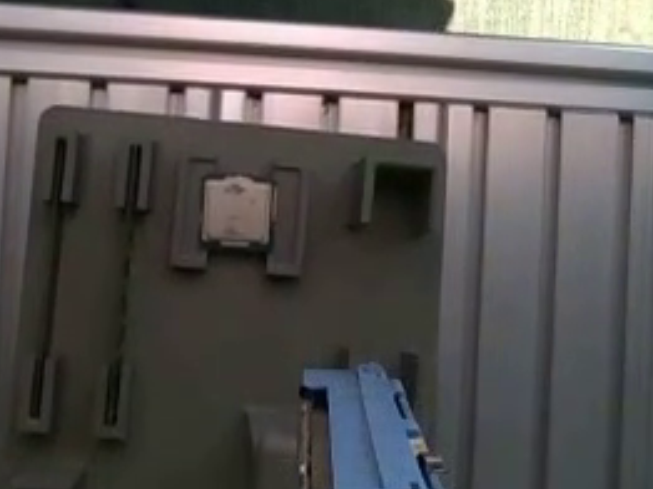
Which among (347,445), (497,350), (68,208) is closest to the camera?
(347,445)

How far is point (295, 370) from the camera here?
0.500m

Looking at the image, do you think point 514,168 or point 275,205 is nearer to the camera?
point 275,205

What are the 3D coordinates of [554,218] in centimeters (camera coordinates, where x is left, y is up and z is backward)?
(-12.1, 1.4, -52.7)

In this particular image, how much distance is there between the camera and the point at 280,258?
19.42 inches

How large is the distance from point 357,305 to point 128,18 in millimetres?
188

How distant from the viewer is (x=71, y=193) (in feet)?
1.566

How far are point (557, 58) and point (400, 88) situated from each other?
0.087 meters

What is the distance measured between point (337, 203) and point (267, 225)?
0.126ft

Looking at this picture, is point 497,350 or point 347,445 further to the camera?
point 497,350

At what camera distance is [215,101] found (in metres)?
0.508

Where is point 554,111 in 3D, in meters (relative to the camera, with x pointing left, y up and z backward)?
(-0.122, 0.072, -0.529)

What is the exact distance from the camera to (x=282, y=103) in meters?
0.511

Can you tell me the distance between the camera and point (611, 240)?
529 millimetres

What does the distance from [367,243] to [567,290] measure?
0.112 meters

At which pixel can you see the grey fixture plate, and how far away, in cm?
(148, 420), 49.1 cm

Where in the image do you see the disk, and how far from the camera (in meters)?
[375,482], 0.149 meters

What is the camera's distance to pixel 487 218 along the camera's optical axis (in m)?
0.523

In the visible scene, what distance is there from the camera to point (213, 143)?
1.626 feet
